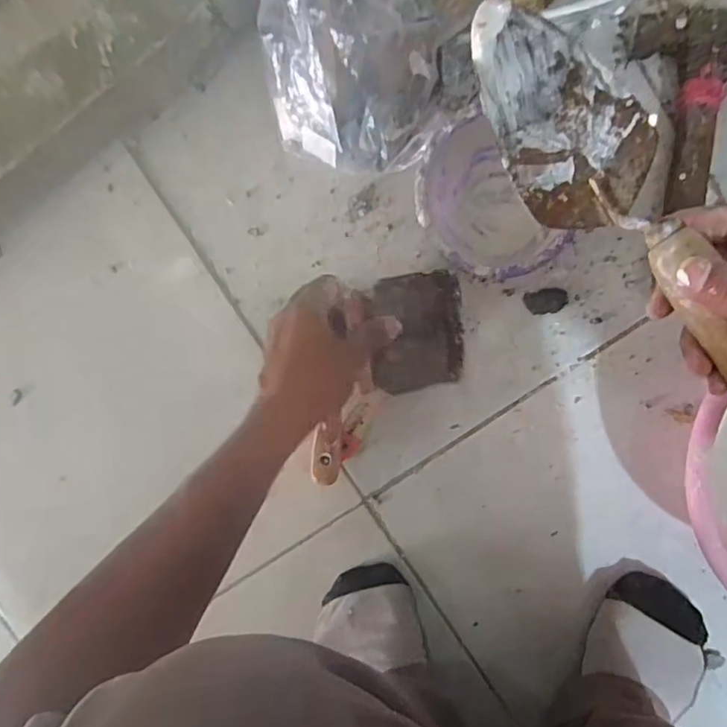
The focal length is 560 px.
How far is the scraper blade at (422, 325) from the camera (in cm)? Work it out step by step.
Opposite edges: (417, 272), (416, 391)
Actual span ~ 10.2 cm
Span in pixels = sqrt((417 - 416)**2 + (391 - 272)**2) = 119 px
Depth = focal length * actual span / span in pixels = 560 * 10.2 / 119 = 48.0 cm
